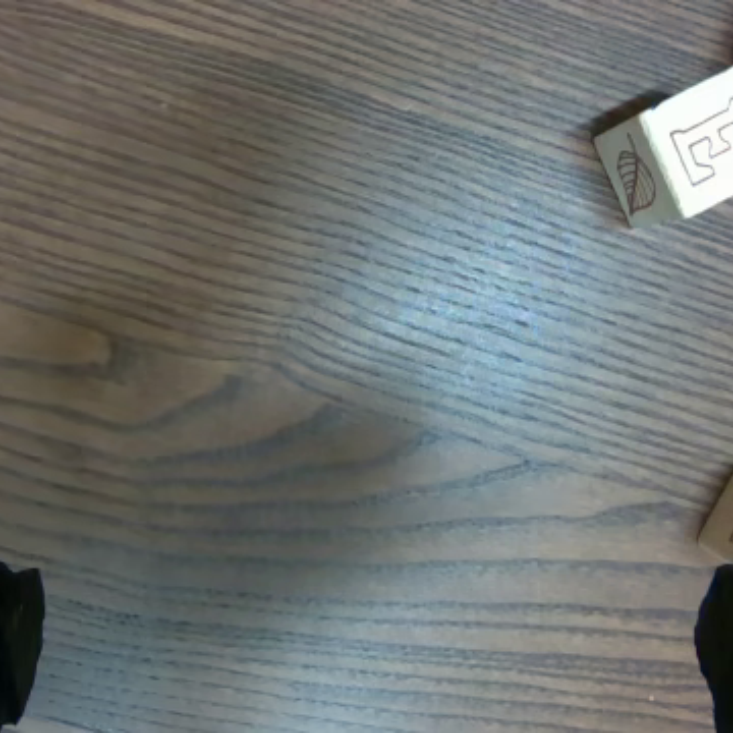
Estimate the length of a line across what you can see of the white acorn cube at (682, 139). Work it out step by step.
Actual size ≈ 3.0 cm
Opposite edges: (664, 103), (715, 205)
Apparent size = √((715 − 664)² + (205 − 103)²) = 114 px
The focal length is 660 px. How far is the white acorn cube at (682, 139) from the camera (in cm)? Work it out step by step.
Distance from the camera = focal length × actual size / apparent size = 660 × 3.0 / 114 = 17.4 cm
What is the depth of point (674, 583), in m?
0.21
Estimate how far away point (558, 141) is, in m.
0.20
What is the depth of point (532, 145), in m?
0.20
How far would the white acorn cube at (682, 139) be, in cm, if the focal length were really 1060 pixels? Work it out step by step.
Distance from the camera = focal length × actual size / apparent size = 1060 × 3.0 / 114 = 27.9 cm
